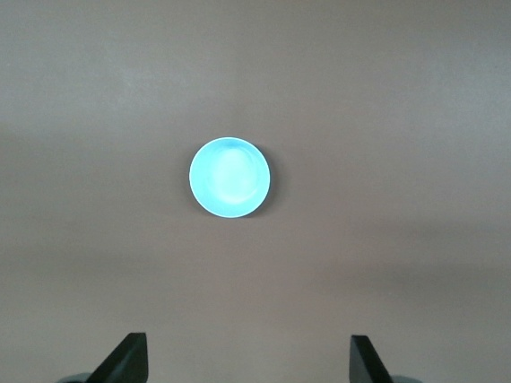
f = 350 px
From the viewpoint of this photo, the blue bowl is 553 mm away.
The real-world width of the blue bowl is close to 122 mm.
